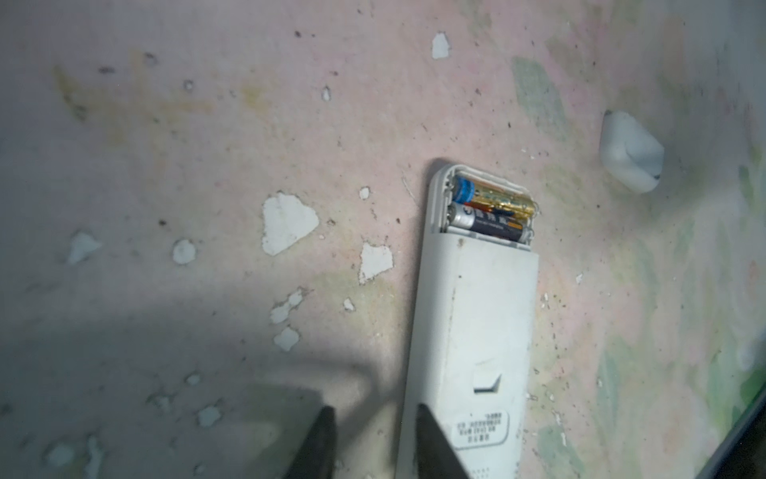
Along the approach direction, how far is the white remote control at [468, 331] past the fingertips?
Around 2.0 centimeters to go.
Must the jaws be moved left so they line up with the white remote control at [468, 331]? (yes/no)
no
